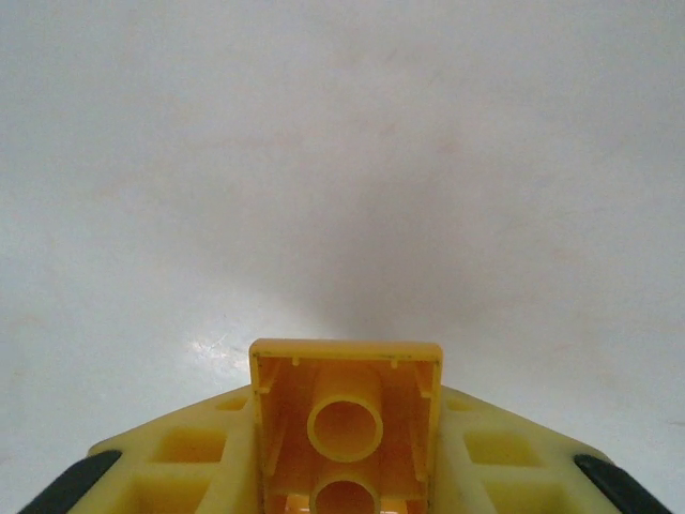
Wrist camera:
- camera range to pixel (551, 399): 13.0cm
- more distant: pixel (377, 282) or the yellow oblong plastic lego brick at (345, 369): pixel (377, 282)
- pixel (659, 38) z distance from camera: 11.2cm
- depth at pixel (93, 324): 14.9cm
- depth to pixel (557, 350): 12.7cm
